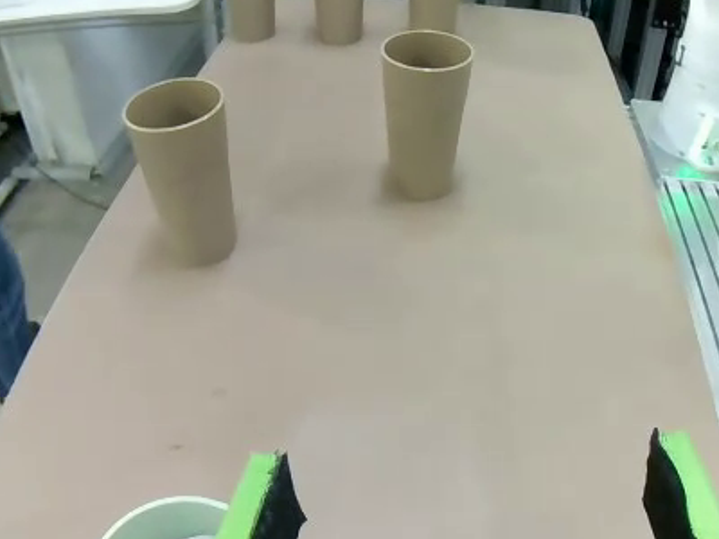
### Checking: how far is pixel (320, 392) from my camera right now in metres? No need to be exact. Return JSON.
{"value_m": 0.51}

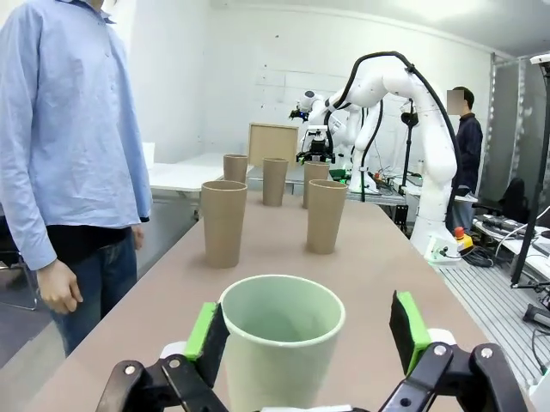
### Checking: how far is the mint cup at (282, 344) from my camera right now in metres? No need to be exact. Return JSON.
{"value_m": 0.17}

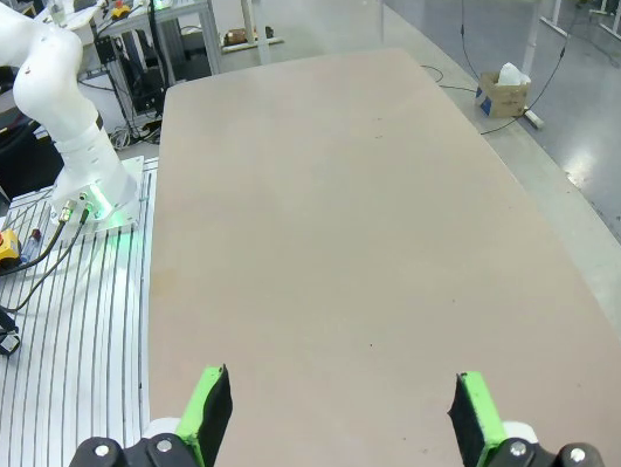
### Checking: how far is the cardboard box at (505, 93) from my camera right now in metres? No need to be exact. Return JSON.
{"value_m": 2.18}

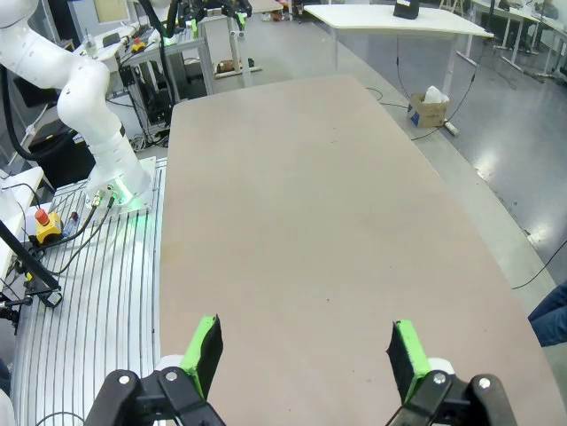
### Checking: how far is the brown tabletop at (302, 203) from my camera right now in metres? No need to be exact. Return JSON.
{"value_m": 0.62}

